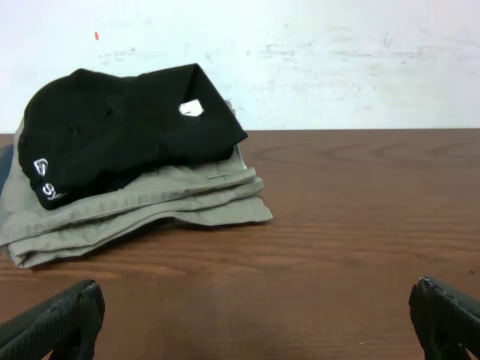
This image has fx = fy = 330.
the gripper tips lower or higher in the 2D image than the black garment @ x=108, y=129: Lower
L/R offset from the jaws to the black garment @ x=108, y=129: 15.5 centimetres to the left
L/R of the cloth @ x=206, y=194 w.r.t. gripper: Left
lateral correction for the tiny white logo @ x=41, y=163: 20.9 centimetres to the left
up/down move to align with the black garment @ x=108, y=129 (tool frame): 2.8 centimetres down
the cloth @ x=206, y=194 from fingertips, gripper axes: 5.7 centimetres to the left, 10.0 centimetres down, 24.5 centimetres forward
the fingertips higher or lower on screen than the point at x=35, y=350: Higher
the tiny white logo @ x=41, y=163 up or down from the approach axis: Down
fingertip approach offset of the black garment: 25.3 centimetres
